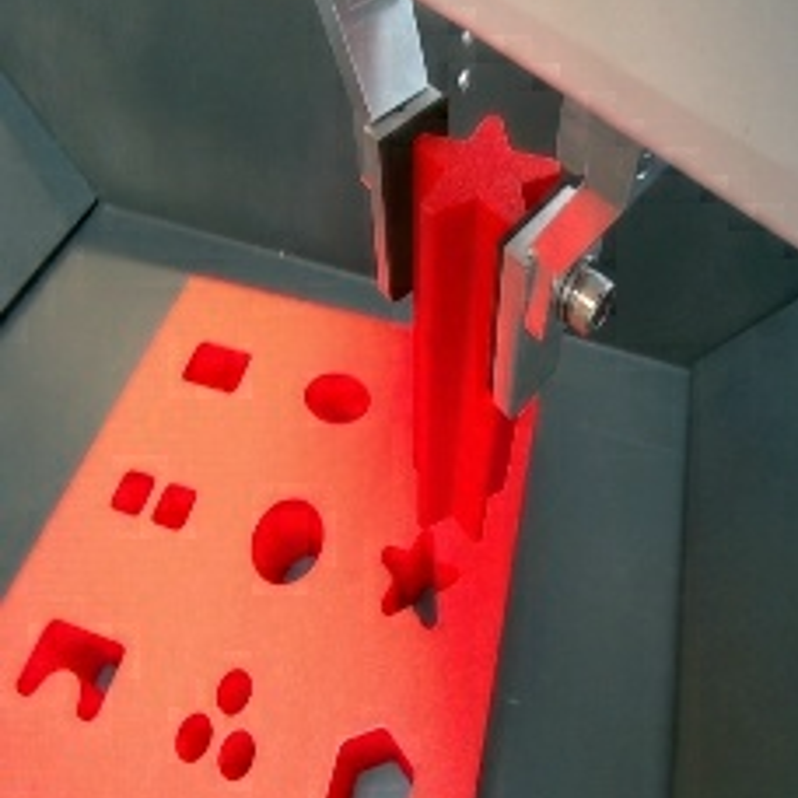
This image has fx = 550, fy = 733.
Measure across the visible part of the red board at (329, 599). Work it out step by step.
Actual span ~ 23.0 cm
Edge pixels: (31, 552), (498, 626)
Span in pixels = sqrt((498 - 31)**2 + (626 - 552)**2) = 473 px
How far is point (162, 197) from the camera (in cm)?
44.3
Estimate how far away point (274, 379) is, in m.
0.314
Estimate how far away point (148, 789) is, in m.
0.220
